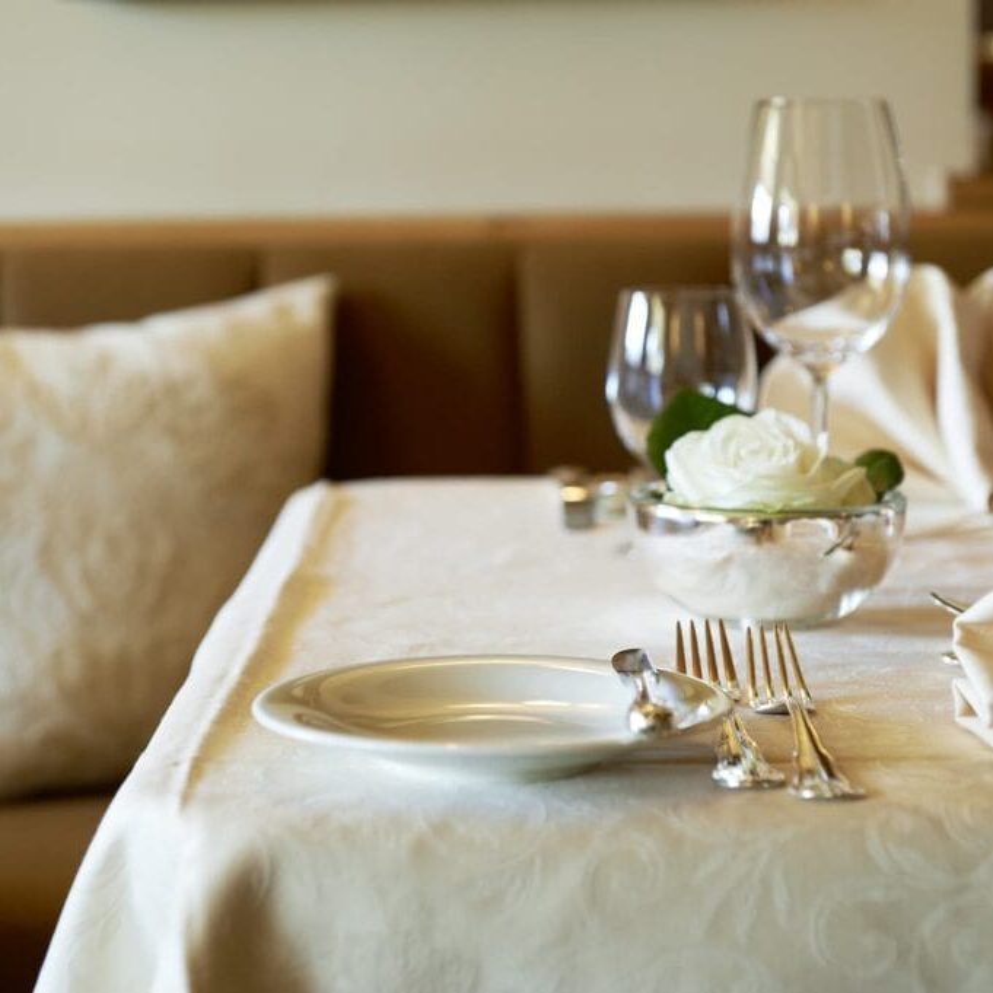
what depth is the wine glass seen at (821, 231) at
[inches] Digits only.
53.4
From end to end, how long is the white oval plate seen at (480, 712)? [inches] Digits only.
6.9
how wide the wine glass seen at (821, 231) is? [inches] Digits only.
3.4
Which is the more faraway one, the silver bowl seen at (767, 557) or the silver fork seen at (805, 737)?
silver bowl
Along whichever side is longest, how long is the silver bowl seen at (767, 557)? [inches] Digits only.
4.3
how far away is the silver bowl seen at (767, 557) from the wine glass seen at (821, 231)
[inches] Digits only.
10.4
